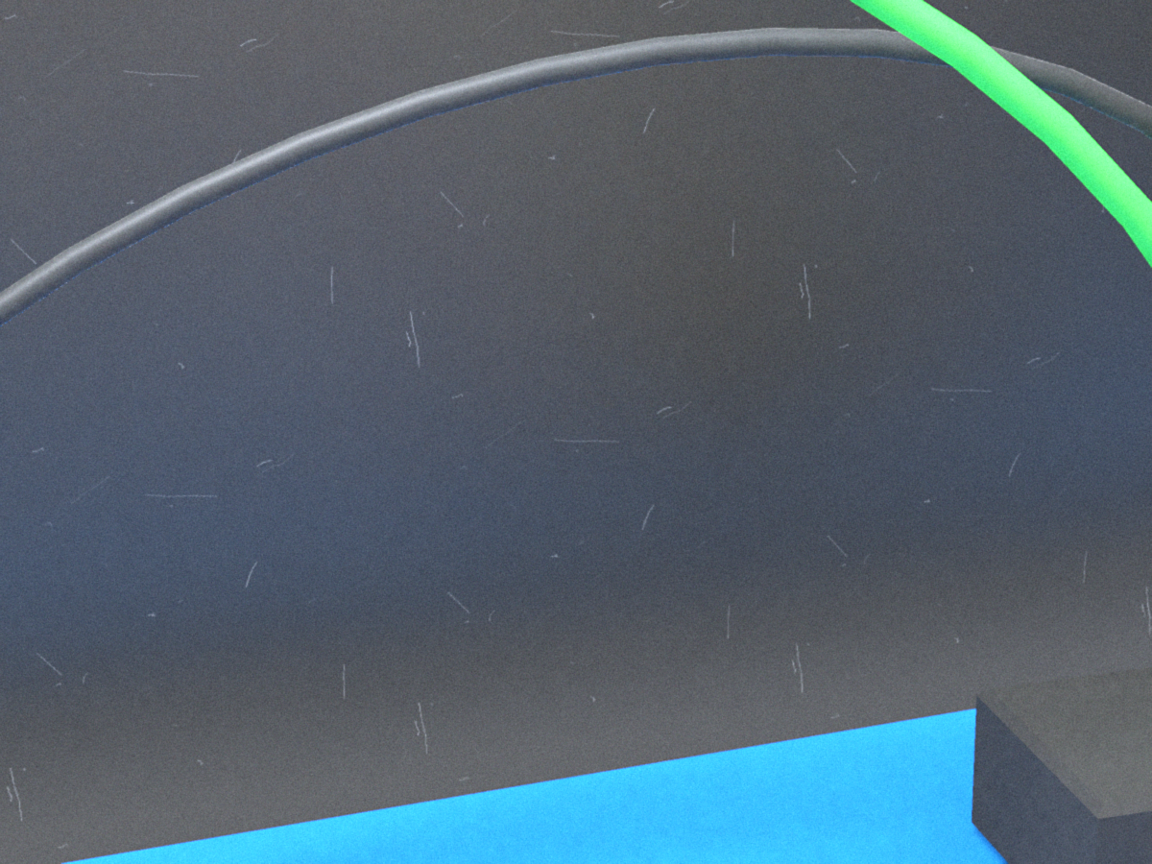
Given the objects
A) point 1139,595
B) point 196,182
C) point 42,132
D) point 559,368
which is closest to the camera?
point 196,182

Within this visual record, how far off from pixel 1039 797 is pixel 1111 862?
2.6 cm

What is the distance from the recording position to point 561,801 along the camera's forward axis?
723 mm

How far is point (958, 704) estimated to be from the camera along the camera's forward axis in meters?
0.831

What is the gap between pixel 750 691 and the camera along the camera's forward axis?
808 mm

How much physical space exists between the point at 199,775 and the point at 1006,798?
0.187 meters

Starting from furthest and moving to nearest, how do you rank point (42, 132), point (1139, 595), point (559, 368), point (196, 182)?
1. point (1139, 595)
2. point (559, 368)
3. point (42, 132)
4. point (196, 182)

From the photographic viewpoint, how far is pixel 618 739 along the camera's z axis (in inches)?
31.49

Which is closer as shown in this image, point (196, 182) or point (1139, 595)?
point (196, 182)

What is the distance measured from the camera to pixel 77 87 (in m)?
0.702

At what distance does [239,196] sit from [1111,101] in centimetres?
19.7

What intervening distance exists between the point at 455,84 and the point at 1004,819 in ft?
0.651

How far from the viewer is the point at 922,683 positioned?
825 mm

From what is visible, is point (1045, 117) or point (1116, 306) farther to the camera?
point (1116, 306)

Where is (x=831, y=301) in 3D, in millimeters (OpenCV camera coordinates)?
(58, -30, 781)

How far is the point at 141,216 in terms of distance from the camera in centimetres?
59.3

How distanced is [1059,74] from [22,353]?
231 millimetres

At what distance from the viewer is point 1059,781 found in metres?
0.662

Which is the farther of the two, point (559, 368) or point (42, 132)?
point (559, 368)

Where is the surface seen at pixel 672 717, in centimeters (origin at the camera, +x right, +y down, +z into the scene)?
(2.3, 6.7, 80.3)

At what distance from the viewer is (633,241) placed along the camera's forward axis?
759 mm

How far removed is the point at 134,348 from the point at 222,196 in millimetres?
136

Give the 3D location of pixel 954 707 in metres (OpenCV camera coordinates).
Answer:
(0.092, 0.067, 0.831)
